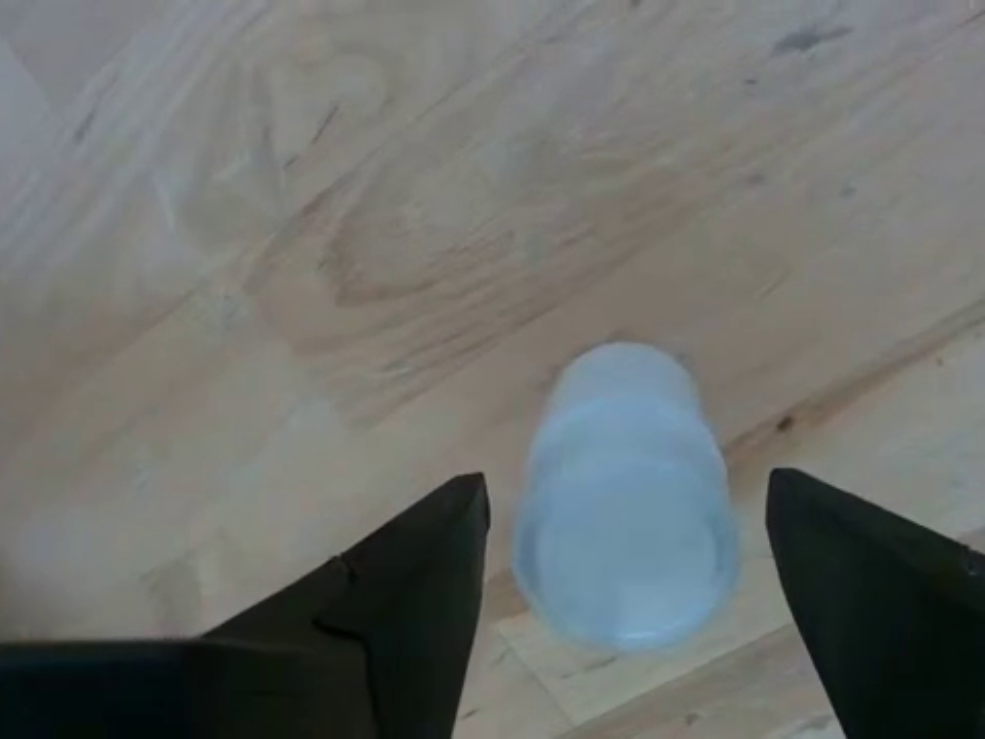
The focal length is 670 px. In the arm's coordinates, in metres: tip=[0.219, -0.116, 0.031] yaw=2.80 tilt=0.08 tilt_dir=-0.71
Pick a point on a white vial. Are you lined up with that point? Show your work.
White vial: at (622, 493)
Going straight down, the gripper lands at: (629, 491)
Gap right in the picture ≈ 0.000 m
Gap up in the picture ≈ 0.007 m
Picture right, in the arm's axes = (cos(yaw), sin(yaw)) = (cos(2.80), sin(2.80)) = (-0.942, 0.335)
Picture up, in the arm's axes = (-sin(yaw), cos(yaw)) = (-0.335, -0.942)
Move = gap right · picture right + gap up · picture up = 0.000 · (-0.942, 0.335) + 0.007 · (-0.335, -0.942) = (-0.002, -0.007) m
Goal = tip + move = (0.219, -0.116) + (-0.002, -0.007) = (0.217, -0.123) m
Distance to move = √((-0.002)² + (-0.007)²) = 0.007 m
Lined up (within 0.02 m)? 0.007 < 0.02, so yes
